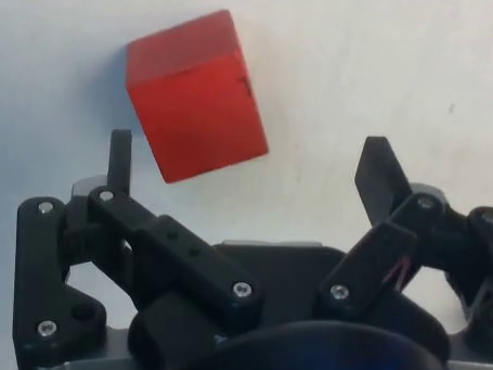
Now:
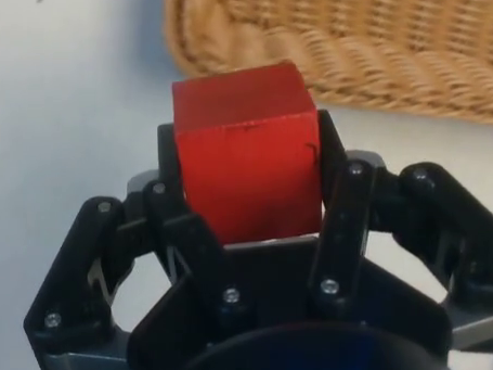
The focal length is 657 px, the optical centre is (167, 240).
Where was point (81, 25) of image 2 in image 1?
out of view
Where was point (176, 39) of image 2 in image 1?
out of view
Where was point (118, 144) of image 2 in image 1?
out of view
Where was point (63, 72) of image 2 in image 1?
out of view
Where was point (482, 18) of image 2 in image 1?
out of view
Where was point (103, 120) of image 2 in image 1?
out of view
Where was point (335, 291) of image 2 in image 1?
moved
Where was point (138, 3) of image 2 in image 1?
out of view
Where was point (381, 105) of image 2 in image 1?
out of view
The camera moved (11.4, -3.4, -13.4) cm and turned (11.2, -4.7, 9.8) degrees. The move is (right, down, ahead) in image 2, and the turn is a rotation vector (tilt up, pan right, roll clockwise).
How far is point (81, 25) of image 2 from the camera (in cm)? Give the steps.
Same point in image 1: out of view, so can't triangulate
Estimated depth ≈ 39.8 cm
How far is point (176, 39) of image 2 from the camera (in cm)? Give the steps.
Same point in image 1: out of view, so can't triangulate
Estimated depth ≈ 33.7 cm
